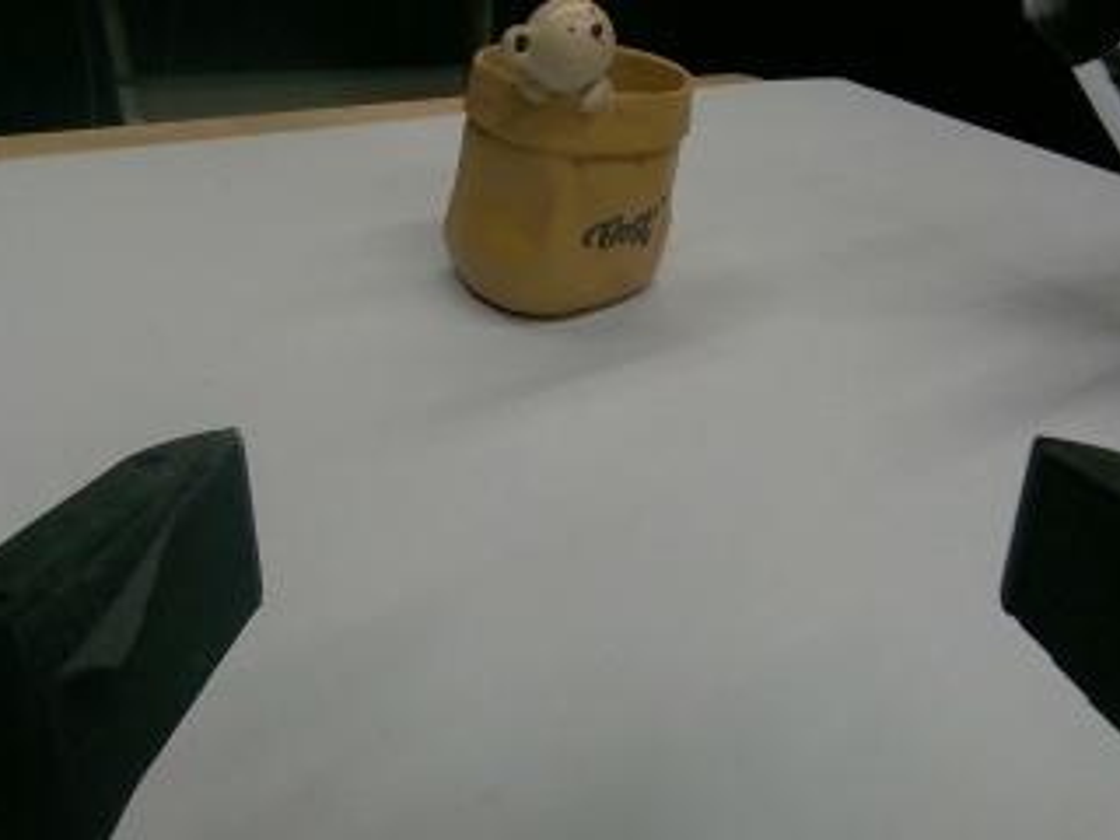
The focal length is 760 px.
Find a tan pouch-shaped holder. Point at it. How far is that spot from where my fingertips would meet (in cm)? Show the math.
Where the fingertips would meet: at (619, 471), depth ≈ 11.4 cm
Tan pouch-shaped holder: at (561, 201), depth ≈ 24.5 cm
Forward = object depth − fingertip depth = 24.5 − 11.4 = 13.1 cm
Right of the fingertips ≈ -0.7 cm
Down from the fingertips ≈ -7.9 cm
Total distance = √(forward² + right² + down²) = √(13.1² + (-0.7)² + (-7.9)²) = 15.3 cm
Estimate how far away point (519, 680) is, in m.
0.157
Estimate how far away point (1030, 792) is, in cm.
14.8
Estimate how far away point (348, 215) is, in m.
0.331
